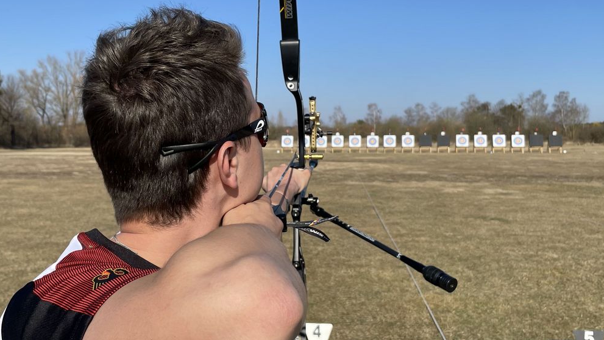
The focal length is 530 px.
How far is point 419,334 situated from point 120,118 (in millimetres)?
3911

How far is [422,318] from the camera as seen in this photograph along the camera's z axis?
4.54 metres

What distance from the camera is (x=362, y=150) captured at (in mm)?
43570

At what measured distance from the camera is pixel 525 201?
11.8 metres

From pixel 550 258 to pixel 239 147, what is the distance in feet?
22.0

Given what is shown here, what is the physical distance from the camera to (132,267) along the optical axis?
0.73 metres

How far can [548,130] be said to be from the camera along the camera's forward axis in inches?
2210

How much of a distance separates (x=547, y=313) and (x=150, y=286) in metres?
4.87

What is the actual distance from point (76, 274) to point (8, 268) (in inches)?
242

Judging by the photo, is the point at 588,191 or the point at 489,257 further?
the point at 588,191

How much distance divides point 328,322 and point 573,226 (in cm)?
603

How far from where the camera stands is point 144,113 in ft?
2.35

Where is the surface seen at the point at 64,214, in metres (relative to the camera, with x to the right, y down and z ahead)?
(-4.57, 0.85, 9.85)

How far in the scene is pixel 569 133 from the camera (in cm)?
5582

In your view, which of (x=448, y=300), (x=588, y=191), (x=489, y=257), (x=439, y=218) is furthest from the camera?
(x=588, y=191)

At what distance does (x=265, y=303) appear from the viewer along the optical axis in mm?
494

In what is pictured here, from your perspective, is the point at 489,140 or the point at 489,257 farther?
the point at 489,140

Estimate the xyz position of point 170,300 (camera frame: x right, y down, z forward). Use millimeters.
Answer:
(-131, 129, 513)

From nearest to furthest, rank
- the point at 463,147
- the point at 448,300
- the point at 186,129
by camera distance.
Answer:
the point at 186,129
the point at 448,300
the point at 463,147

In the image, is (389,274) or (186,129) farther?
(389,274)

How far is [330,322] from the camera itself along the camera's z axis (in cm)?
442

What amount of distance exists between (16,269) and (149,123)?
19.9 feet

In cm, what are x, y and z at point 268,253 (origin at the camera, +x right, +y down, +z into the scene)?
(-4, 9, 56)
